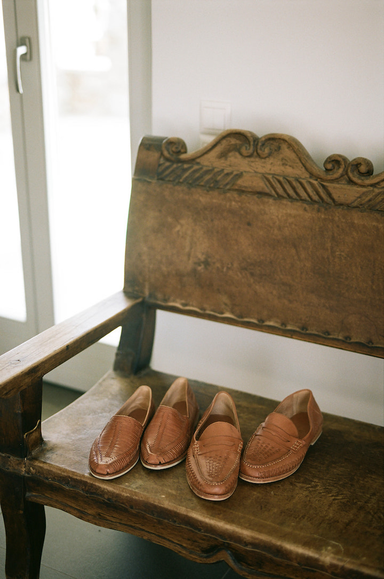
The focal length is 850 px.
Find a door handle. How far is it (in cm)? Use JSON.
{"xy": [24, 56], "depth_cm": 218.9}
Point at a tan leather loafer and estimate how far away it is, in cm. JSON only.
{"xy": [216, 451], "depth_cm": 160.7}
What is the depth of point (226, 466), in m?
1.579
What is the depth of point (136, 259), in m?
1.936
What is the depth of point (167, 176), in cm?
186.4
